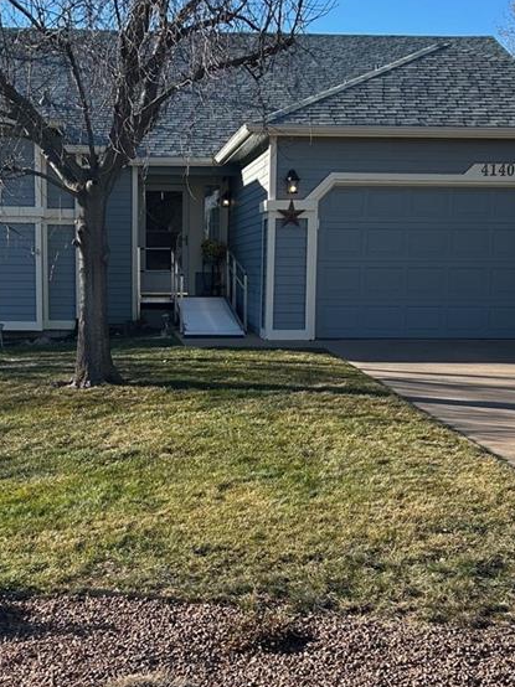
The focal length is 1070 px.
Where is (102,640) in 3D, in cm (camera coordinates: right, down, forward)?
(-69, 132, 461)

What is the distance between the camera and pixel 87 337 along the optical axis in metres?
11.4

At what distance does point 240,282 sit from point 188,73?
26.7 ft

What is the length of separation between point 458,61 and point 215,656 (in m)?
15.1

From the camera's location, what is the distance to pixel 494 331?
16.4 meters

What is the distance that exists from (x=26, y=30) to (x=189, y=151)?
21.2 feet

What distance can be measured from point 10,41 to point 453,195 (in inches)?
290

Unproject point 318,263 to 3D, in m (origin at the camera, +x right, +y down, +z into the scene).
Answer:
(0.87, -1.15, 15.75)

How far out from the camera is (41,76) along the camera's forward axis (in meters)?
13.1

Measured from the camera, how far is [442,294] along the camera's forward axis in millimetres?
16225

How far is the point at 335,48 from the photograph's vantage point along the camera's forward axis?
814 inches

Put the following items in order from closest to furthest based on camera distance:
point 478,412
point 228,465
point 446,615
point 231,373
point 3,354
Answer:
point 446,615
point 228,465
point 478,412
point 231,373
point 3,354

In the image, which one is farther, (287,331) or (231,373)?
(287,331)

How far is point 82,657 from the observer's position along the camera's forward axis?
174 inches

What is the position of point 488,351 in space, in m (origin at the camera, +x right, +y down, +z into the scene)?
(3.15, 0.13, 14.88)

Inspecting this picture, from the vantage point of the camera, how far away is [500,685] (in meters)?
4.15

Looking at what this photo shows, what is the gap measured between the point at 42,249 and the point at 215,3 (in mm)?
7298

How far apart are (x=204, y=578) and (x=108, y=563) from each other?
0.59 m

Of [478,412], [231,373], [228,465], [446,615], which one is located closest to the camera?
[446,615]

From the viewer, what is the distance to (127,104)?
10512mm

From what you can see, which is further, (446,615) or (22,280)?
(22,280)

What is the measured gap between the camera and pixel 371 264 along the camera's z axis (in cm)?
1597

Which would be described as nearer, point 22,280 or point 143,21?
point 143,21
